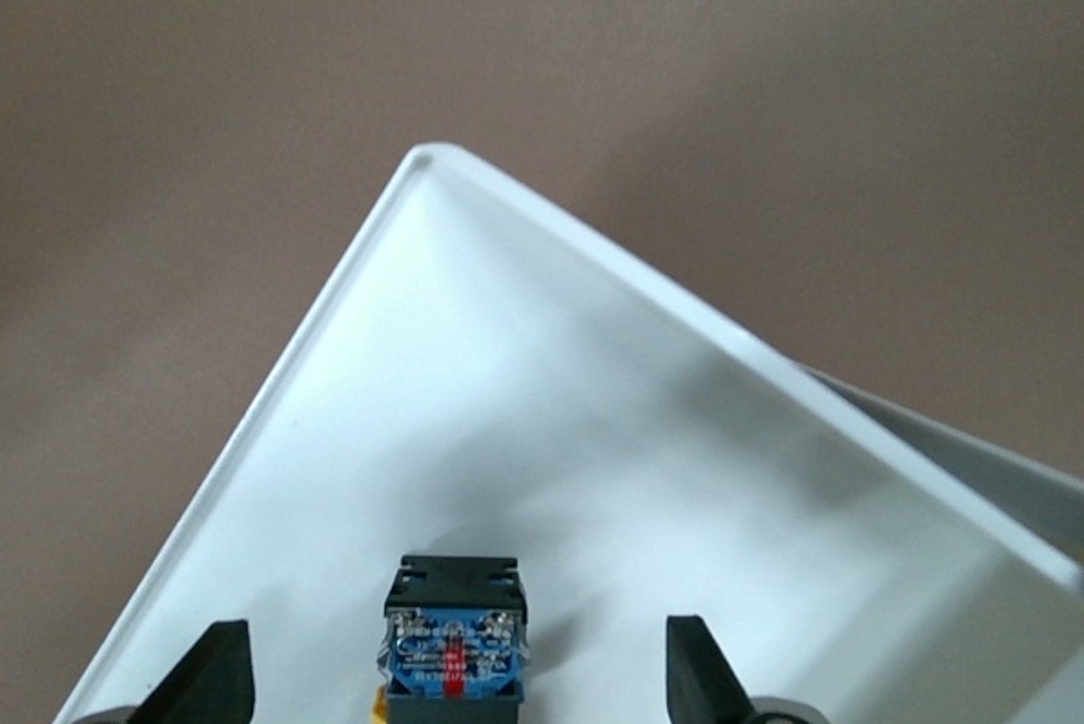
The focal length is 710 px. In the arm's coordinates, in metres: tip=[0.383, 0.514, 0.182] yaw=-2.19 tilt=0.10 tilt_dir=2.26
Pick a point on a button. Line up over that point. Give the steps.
Button: at (454, 662)
Spot straight below the gripper: (461, 609)
Gap right in the picture ≈ -0.001 m
Gap up in the picture ≈ -0.012 m
Picture right, in the arm's axes = (cos(yaw), sin(yaw)) = (cos(-2.19), sin(-2.19)) = (-0.580, -0.814)
Picture up, in the arm's axes = (-sin(yaw), cos(yaw)) = (0.814, -0.580)
Move = gap right × picture right + gap up × picture up = -0.001 × (-0.580, -0.814) + (-0.012) × (0.814, -0.580) = (-0.009, 0.008) m
New position = tip + move = (0.383, 0.514) + (-0.009, 0.008) = (0.374, 0.522) m
Distance to move = √((-0.009)² + 0.008²) = 0.012 m
Lined up already (within 0.02 m)? 0.012 < 0.02, so yes
